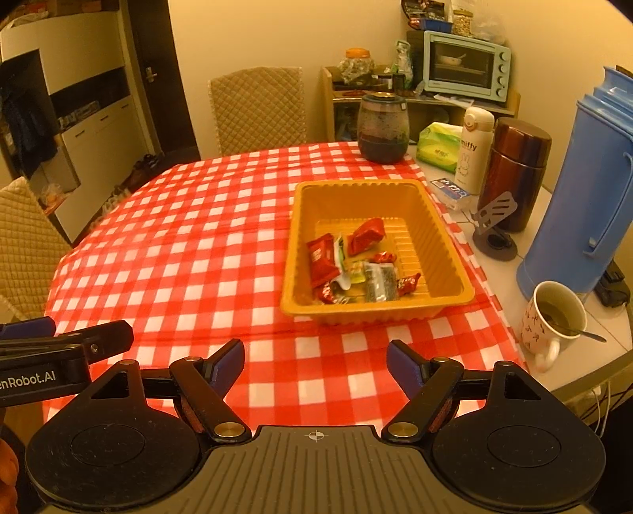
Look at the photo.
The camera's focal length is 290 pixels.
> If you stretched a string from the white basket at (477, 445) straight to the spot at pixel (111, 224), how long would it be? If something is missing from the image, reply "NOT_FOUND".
NOT_FOUND
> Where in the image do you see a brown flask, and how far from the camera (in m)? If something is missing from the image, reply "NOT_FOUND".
(514, 170), 0.396m
